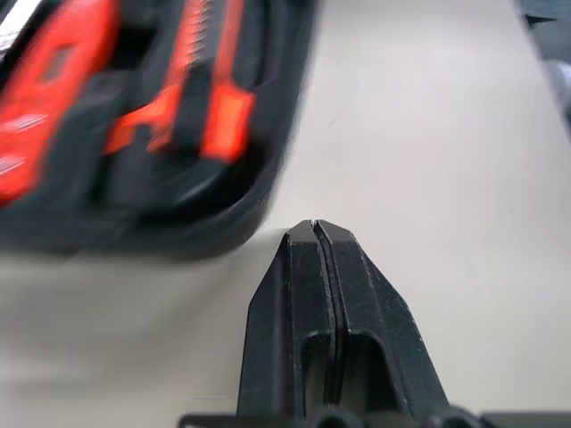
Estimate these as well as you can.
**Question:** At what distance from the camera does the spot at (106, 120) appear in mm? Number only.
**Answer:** 84

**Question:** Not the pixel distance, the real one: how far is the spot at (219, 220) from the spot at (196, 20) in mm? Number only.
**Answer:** 55

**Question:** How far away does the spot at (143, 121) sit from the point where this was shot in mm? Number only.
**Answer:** 83

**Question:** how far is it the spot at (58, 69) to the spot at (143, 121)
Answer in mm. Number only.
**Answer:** 30

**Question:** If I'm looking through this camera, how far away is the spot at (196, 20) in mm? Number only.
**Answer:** 93

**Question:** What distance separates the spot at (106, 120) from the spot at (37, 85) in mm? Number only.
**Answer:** 26

